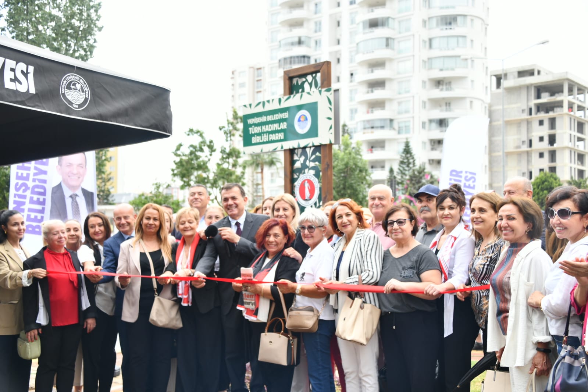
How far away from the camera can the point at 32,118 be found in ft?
15.9

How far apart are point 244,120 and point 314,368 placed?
5265mm

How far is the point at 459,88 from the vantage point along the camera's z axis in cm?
7319

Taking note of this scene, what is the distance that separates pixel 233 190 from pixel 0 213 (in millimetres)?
2526

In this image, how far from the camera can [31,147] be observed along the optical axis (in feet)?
18.5

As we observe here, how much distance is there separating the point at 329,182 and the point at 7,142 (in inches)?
175

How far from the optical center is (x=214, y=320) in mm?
6020

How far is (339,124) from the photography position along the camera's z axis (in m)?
8.40

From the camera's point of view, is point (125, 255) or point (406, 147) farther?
point (406, 147)

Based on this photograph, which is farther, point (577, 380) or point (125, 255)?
point (125, 255)

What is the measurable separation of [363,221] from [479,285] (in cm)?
131

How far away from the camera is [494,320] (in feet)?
14.4

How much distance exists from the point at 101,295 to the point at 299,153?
12.7 ft

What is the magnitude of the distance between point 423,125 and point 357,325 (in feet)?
235

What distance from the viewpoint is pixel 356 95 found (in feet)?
252

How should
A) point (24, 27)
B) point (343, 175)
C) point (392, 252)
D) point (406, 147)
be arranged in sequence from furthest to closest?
point (406, 147), point (343, 175), point (24, 27), point (392, 252)

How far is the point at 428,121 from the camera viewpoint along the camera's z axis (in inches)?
2916

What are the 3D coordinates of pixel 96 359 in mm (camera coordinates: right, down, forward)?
(-2254, 1862, 6340)

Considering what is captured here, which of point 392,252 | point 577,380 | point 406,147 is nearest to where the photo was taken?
point 577,380

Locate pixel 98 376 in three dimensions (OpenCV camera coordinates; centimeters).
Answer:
(-223, 206, 634)

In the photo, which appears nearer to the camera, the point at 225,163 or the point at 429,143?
the point at 225,163

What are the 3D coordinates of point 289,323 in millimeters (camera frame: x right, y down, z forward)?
(-45, 1213, 5273)

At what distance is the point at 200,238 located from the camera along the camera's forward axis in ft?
20.5
